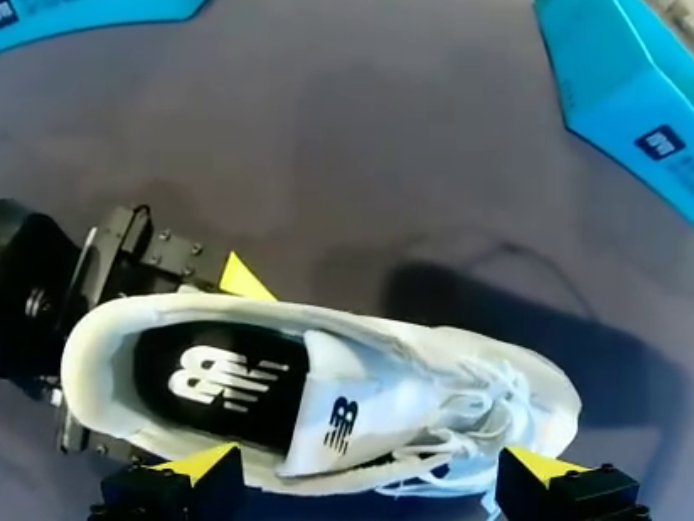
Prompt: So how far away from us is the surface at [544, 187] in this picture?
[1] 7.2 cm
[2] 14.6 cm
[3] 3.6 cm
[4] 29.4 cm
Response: [4] 29.4 cm

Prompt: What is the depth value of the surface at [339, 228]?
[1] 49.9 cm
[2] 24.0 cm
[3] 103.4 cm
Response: [2] 24.0 cm

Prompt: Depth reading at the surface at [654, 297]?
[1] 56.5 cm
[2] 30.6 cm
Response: [2] 30.6 cm

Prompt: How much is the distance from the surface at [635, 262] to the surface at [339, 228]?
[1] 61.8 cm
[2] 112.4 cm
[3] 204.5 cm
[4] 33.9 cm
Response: [4] 33.9 cm

